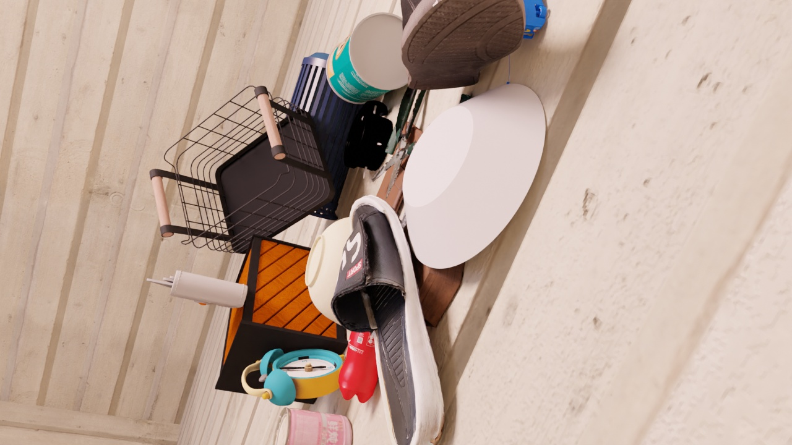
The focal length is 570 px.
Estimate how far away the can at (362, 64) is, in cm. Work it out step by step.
Opposite edges: (367, 16), (367, 101)
Real span ≈ 12.2 cm
Span in pixels = 101 - 16 = 85 px
Distance = focal length * real span / span in pixels = 570 * 12.2 / 85 = 81.8 cm
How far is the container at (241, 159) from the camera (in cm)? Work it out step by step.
Opposite edges: (159, 229), (315, 130)
Real span ≈ 27.1 cm
Span in pixels = sqrt((315 - 159)^2 + (229 - 130)^2) = 185 px
Distance = focal length * real span / span in pixels = 570 * 27.1 / 185 = 83.5 cm
